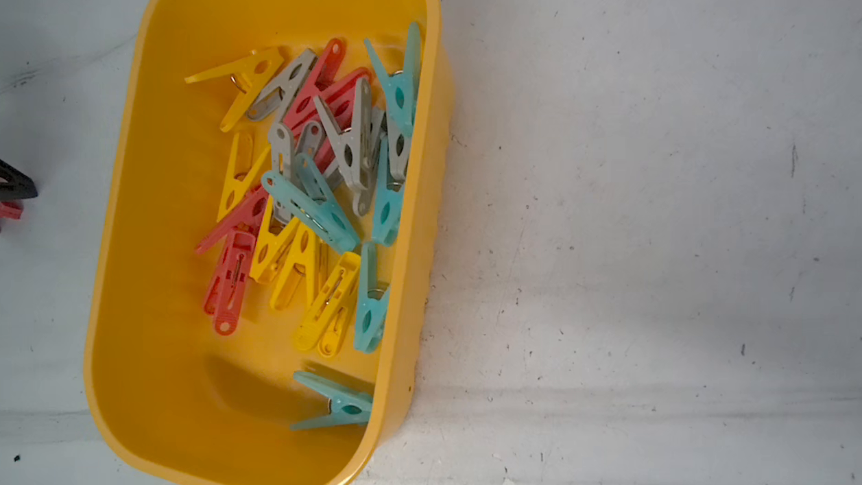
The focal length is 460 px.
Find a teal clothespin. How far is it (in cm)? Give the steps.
Location: (373, 306)
Opposite edges: (369, 353), (377, 243)
Apparent size = sqrt((377 - 369)^2 + (353 - 243)^2) = 110 px
Actual size ≈ 5.8 cm
Distance from the camera = focal length * actual size / apparent size = 460 * 5.8 / 110 = 24.3 cm
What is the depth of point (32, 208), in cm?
33.8
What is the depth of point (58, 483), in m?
0.313
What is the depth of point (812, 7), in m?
0.220
